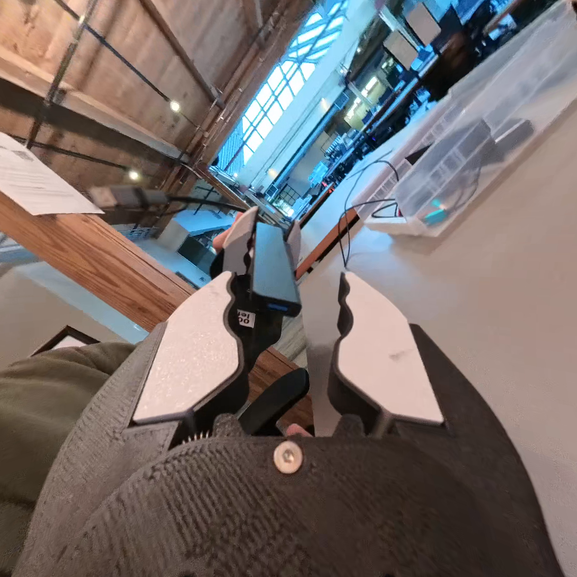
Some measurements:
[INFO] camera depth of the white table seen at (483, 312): 0.22 m.
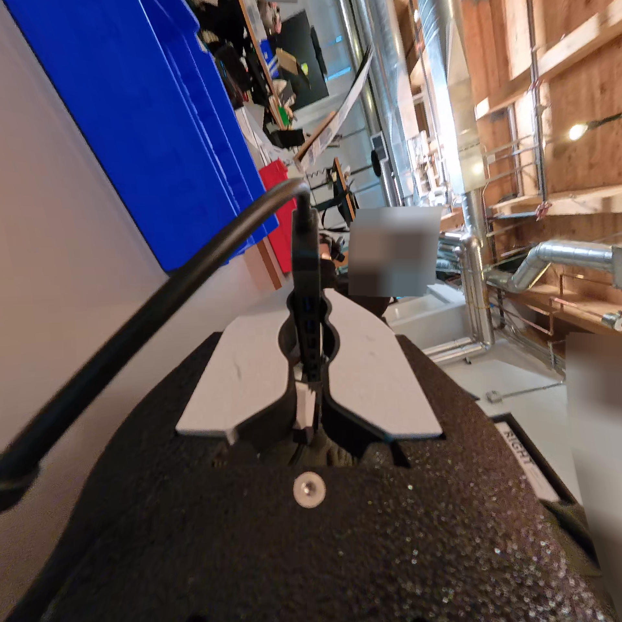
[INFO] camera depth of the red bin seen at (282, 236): 0.72 m.
